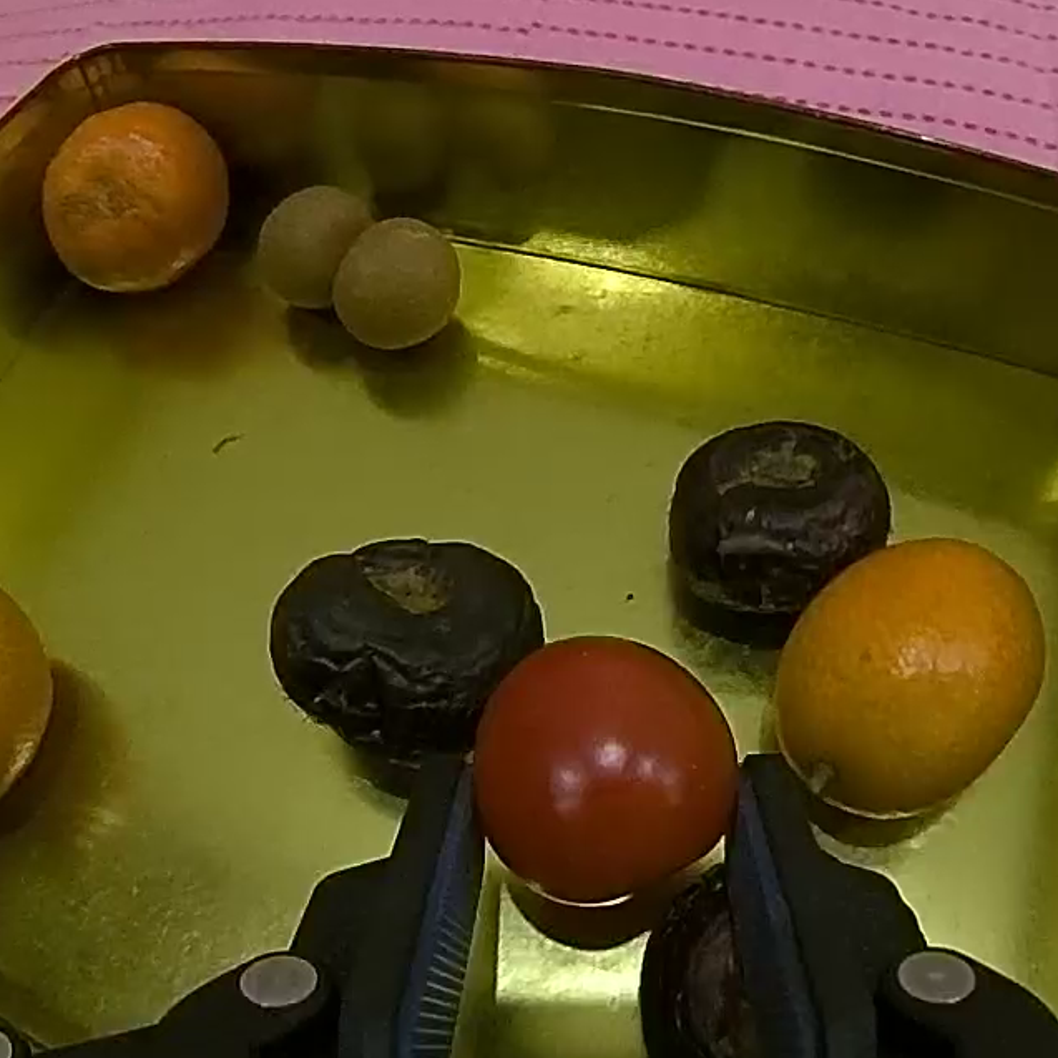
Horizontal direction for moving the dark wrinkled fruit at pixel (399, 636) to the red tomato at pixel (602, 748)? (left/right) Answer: right
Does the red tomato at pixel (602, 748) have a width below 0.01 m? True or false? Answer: False
